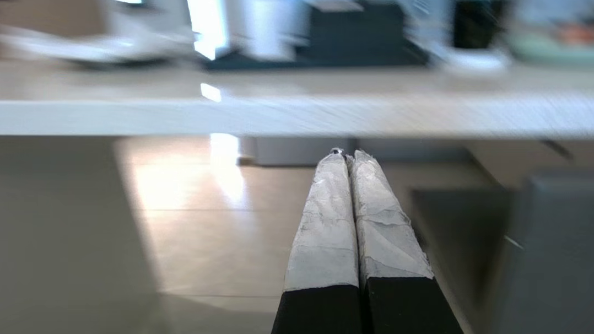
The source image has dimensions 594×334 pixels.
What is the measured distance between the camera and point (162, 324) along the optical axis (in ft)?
3.945

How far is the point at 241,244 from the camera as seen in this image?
159.9 cm

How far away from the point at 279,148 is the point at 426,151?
0.946 m

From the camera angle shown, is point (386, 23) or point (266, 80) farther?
point (386, 23)

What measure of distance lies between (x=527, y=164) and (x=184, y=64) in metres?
1.437

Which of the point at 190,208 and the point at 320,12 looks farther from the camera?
the point at 190,208

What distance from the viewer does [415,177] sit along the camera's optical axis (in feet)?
6.961

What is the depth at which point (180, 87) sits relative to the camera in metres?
0.426

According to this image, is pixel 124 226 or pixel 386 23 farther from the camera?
pixel 124 226

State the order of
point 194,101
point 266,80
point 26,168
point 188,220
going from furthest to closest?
point 188,220, point 26,168, point 266,80, point 194,101

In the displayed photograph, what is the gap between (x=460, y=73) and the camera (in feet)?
1.611

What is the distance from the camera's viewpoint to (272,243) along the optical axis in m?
1.596

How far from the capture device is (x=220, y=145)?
2.678 meters

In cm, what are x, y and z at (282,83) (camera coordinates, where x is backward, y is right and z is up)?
(-44.5, -1.6, 10.2)

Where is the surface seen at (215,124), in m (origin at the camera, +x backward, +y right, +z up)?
(-0.371, -0.082, 0.043)

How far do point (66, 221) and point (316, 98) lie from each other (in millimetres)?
807

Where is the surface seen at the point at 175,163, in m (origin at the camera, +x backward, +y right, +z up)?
(-2.437, -0.805, 0.024)

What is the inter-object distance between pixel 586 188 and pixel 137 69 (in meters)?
0.585

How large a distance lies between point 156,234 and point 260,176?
2.361 ft

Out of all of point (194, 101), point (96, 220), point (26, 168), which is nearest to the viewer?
point (194, 101)

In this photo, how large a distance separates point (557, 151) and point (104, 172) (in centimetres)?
151.3

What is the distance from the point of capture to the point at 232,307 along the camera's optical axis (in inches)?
49.45

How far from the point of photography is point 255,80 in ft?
1.536
